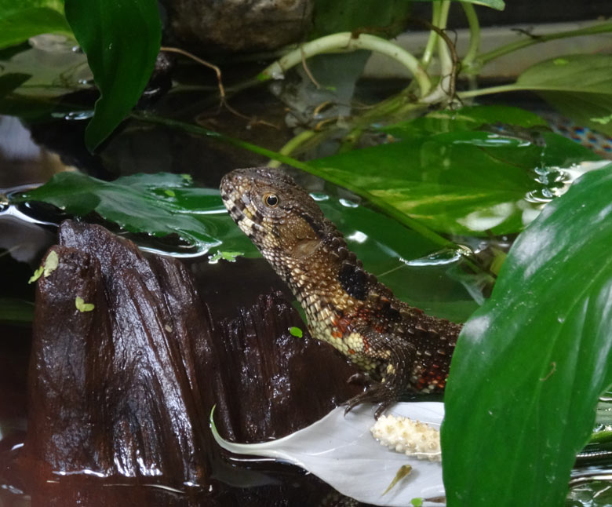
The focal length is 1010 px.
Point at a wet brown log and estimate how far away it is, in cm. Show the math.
Position in the image: (161, 367)
Endpoints: (34, 346), (354, 393)
Span in the image = sqrt((354 - 34)**2 + (393 - 346)**2) = 323 px
True span ~ 12.1 cm
Distance from the camera = focal length * true span / span in the image = 1010 * 12.1 / 323 = 37.8 cm
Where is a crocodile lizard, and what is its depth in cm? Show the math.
Position in the image: (340, 289)
Endpoints: (232, 172), (432, 391)
Span in the image = sqrt((432 - 232)**2 + (391 - 172)**2) = 297 px
True span ~ 13.1 cm
Distance from the camera = focal length * true span / span in the image = 1010 * 13.1 / 297 = 44.5 cm
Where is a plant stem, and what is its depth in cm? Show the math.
Position in the image: (348, 45)
Endpoints: (260, 72), (417, 60)
Span in the image = sqrt((417 - 260)**2 + (72 - 60)**2) = 157 px
True span ~ 10.2 cm
Distance from the camera = focal length * true span / span in the image = 1010 * 10.2 / 157 = 65.6 cm
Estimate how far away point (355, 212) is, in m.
0.527
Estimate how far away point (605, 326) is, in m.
0.300
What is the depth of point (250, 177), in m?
0.452
